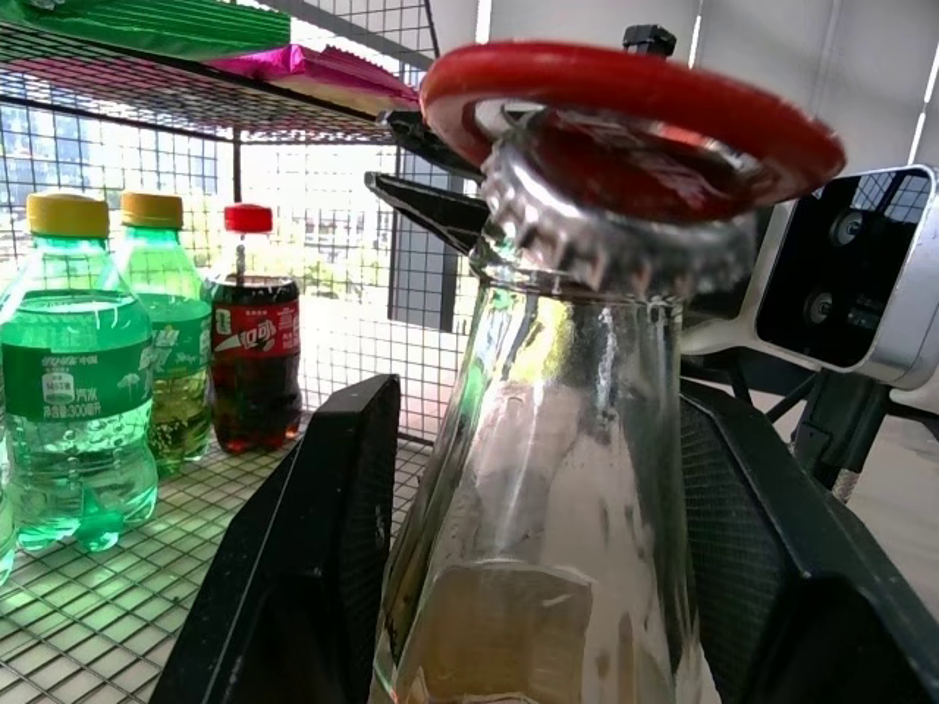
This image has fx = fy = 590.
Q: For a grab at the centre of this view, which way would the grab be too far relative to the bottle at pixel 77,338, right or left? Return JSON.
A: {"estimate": "right"}
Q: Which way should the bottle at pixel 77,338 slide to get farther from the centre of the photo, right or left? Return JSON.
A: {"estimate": "left"}
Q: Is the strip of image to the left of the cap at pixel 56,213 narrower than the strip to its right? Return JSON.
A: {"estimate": "yes"}
